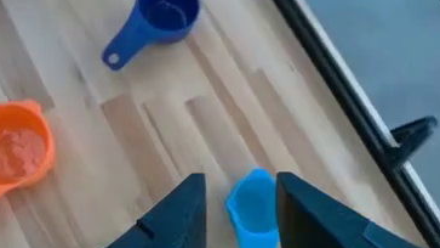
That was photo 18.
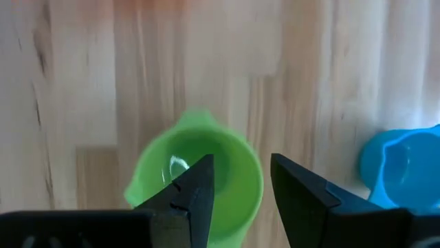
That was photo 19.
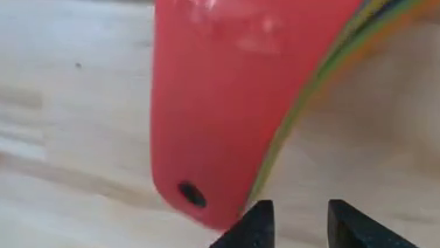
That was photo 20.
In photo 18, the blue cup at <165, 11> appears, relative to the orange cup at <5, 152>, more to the right.
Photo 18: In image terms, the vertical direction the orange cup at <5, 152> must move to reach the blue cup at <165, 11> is up.
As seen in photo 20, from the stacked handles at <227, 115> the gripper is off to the right.
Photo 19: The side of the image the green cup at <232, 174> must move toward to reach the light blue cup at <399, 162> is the right.
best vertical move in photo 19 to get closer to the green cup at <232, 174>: down
